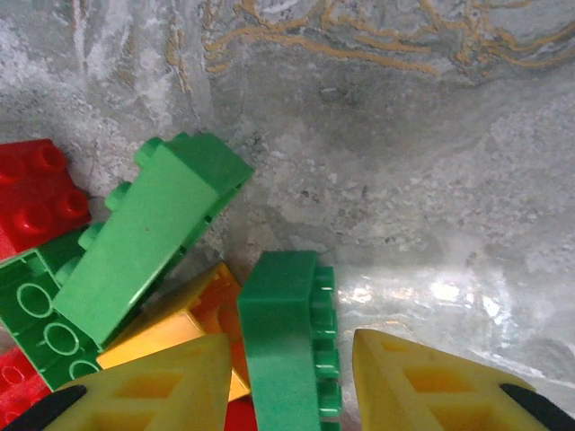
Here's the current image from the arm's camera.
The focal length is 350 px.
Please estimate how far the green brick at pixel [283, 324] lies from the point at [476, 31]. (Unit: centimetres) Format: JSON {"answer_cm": 9.3}
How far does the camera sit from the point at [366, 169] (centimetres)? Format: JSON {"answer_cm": 10.7}
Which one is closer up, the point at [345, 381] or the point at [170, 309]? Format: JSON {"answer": "point at [170, 309]"}
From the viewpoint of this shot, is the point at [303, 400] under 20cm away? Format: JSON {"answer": true}
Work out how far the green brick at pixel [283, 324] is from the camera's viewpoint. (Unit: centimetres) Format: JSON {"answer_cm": 9.2}
